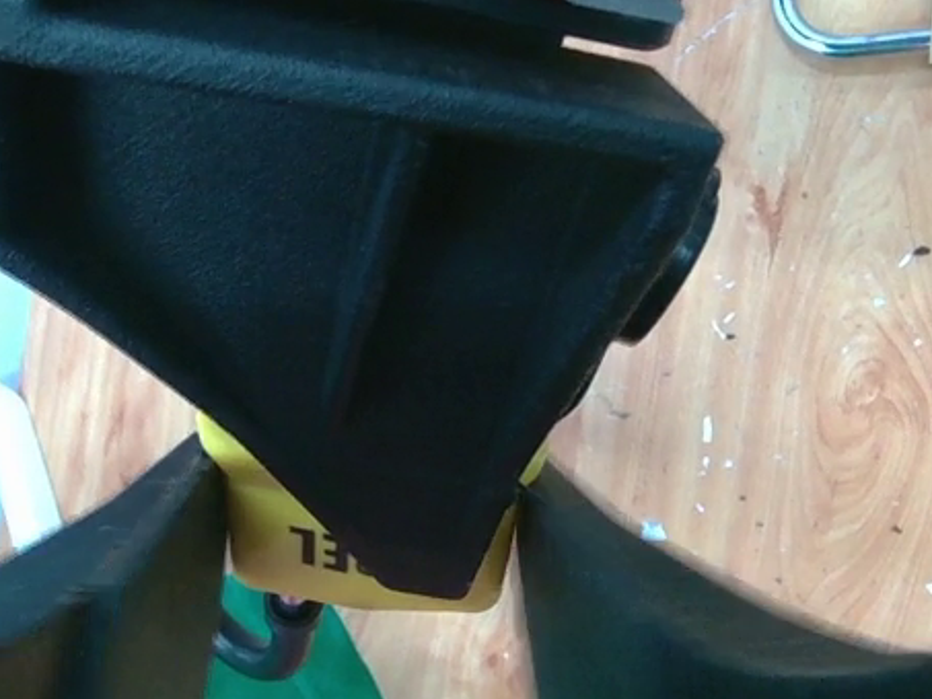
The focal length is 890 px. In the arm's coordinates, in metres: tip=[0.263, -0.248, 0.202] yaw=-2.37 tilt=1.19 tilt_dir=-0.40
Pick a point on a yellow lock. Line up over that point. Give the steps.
Yellow lock: pixel (291, 558)
Going straight down, the gripper lands at: (780, 480)
Error right in the image ≈ 0.002 m
Error up in the image ≈ -0.016 m
Image right, in the arm's axes = (cos(yaw), sin(yaw)) = (cos(-2.37), sin(-2.37)) = (-0.717, -0.697)
Image up, in the arm's axes = (-sin(yaw), cos(yaw)) = (0.697, -0.717)
Move = error right × image right + error up × image up = 0.002 × (-0.717, -0.697) + (-0.016) × (0.697, -0.717) = (-0.013, 0.010) m
Goal = tip + move = (0.263, -0.248) + (-0.013, 0.010) = (0.250, -0.238) m
Length of the move = √((-0.013)² + 0.010²) = 0.016 m
Lined up to begin with (within 0.02 m)? 0.016 < 0.02, so yes
